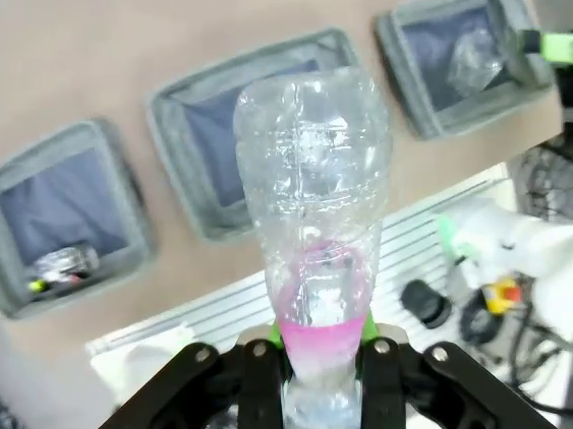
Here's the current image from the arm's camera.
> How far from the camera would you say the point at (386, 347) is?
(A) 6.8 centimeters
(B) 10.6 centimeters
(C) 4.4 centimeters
(B) 10.6 centimeters
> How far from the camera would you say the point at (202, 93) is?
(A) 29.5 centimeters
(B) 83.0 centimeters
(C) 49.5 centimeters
(C) 49.5 centimeters
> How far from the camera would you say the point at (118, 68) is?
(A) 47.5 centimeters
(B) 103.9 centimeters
(A) 47.5 centimeters
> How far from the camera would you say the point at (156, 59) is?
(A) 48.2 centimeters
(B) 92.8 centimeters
(A) 48.2 centimeters
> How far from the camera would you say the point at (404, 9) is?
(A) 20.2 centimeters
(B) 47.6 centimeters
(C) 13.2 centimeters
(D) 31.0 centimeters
(B) 47.6 centimeters
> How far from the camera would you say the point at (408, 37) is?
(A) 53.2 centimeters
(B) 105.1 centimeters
(A) 53.2 centimeters
